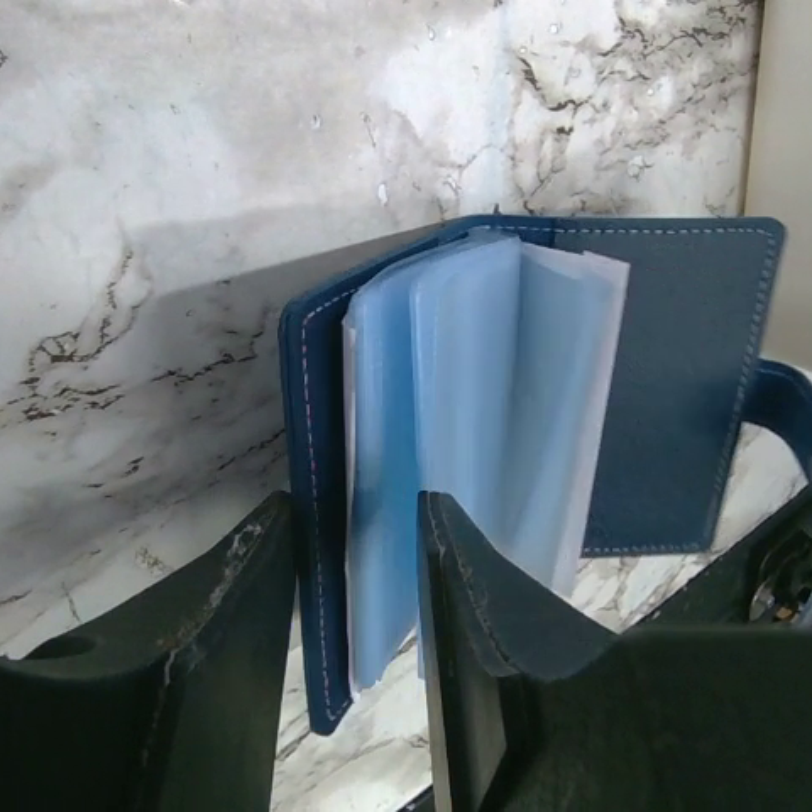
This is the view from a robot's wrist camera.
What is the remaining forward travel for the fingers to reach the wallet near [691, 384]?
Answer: I'd say 2.0 inches.
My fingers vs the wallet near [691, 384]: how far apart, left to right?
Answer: Around 3.5 inches right.
